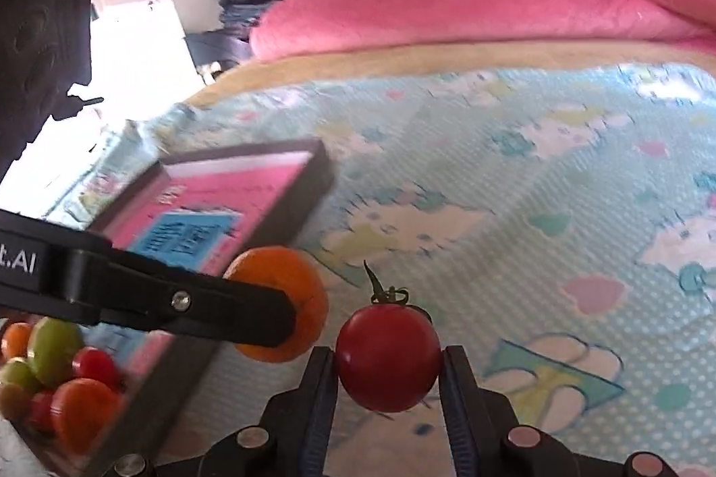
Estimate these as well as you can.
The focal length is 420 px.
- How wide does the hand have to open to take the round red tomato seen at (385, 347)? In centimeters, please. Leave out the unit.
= 2.8
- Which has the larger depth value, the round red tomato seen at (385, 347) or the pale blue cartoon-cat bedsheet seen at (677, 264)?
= pale blue cartoon-cat bedsheet
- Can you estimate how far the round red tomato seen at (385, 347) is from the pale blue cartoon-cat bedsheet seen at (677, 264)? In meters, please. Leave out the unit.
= 0.181
